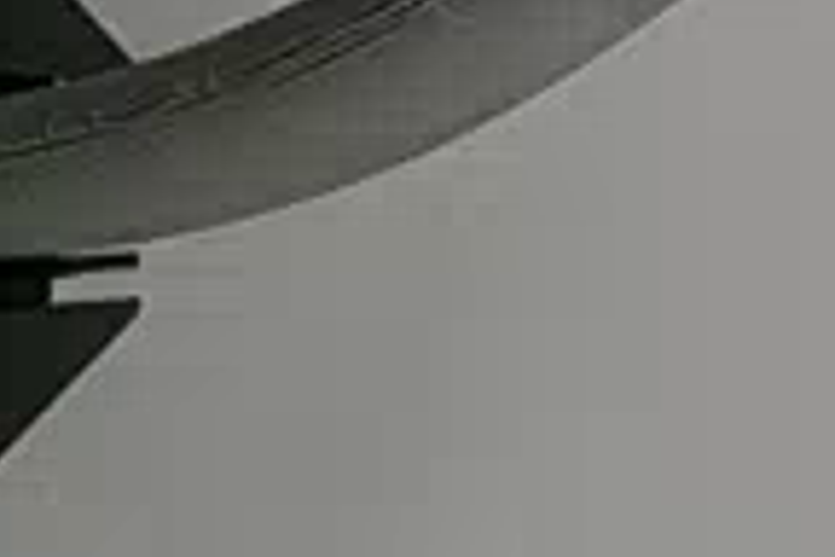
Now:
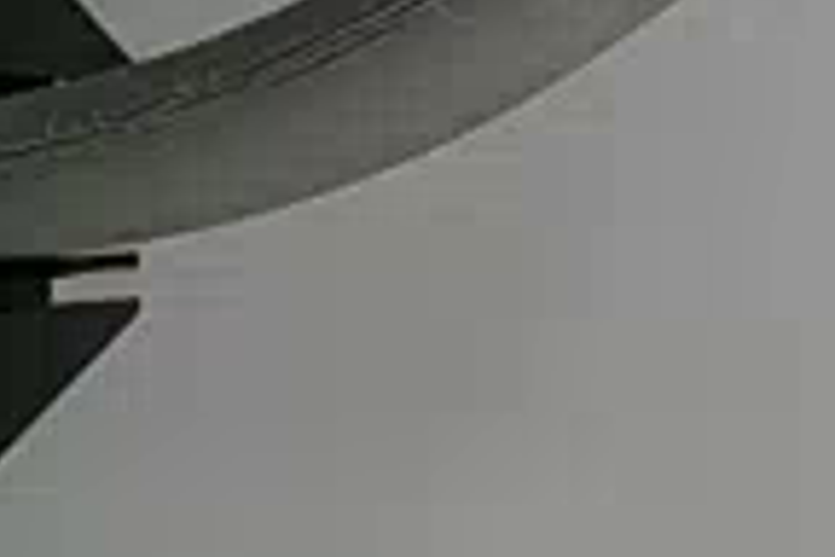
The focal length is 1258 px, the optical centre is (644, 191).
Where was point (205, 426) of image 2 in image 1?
[169, 528]
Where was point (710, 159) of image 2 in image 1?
[613, 289]
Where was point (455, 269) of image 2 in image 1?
[393, 386]
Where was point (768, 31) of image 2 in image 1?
[661, 180]
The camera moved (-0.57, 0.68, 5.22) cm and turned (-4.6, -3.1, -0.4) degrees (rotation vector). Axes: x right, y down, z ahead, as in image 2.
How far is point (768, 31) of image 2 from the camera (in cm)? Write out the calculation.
Match in image 1: (661, 180)
Lens distortion: small
With the camera's turn undone = (661, 180) rotated by (4.6, 3.1, 0.4) degrees = (730, 79)
Disparity in y = 79 - 31 = 48 px
Pixels from centre = 79 - 191 = -112 px
Depth = (focal length · move down - pixels from centre · move ahead) / disparity = (1258 · 0.68 - (-112) · 5.22) / 48 = (855.44 - (-584.64)) / 48 = 1440.08 / 48 = 30.0 cm
